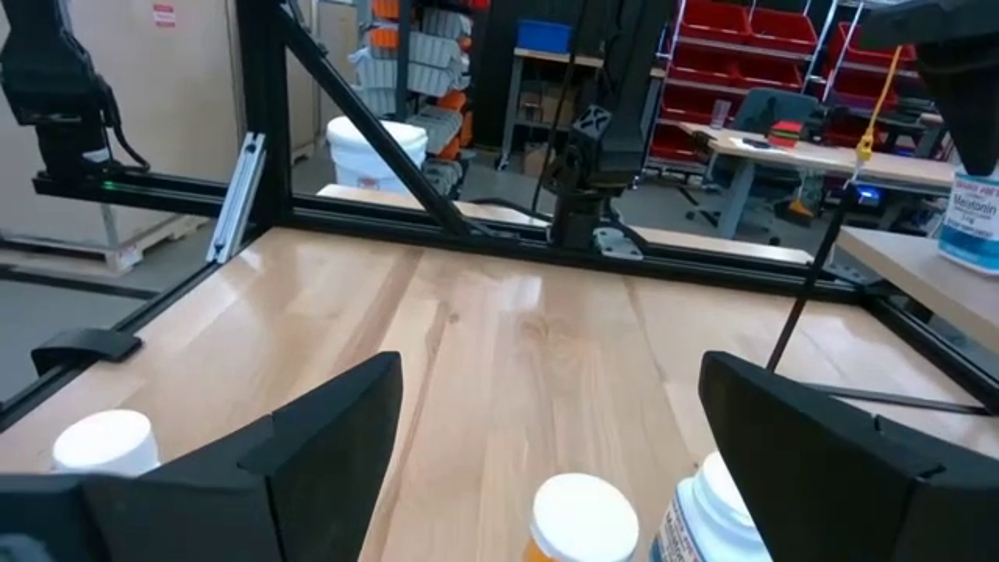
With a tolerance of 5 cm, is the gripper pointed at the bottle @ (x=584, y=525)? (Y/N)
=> N
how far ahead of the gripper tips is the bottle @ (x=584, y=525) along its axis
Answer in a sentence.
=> Along the gripper's pointing direction, the bottle @ (x=584, y=525) lies ahead of the fingertips by 6.1 cm.
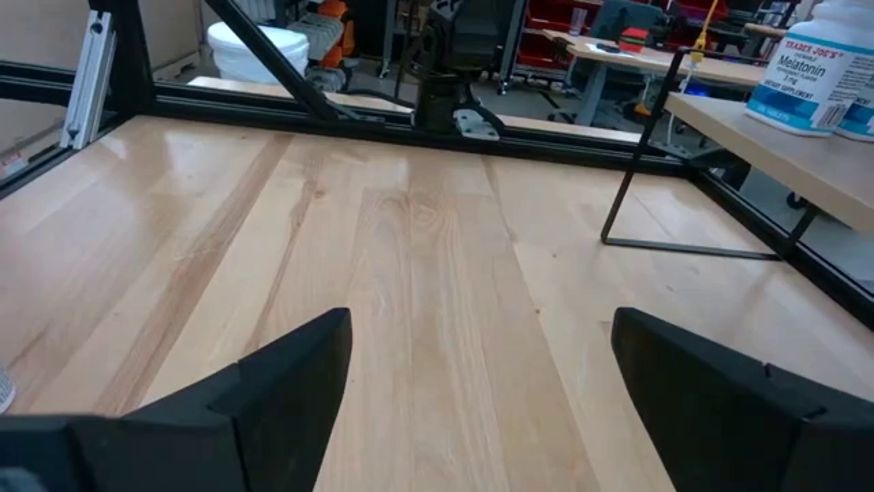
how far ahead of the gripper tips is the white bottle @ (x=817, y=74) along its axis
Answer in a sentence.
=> Along the gripper's pointing direction, the white bottle @ (x=817, y=74) lies ahead of the fingertips by 20.2 cm.
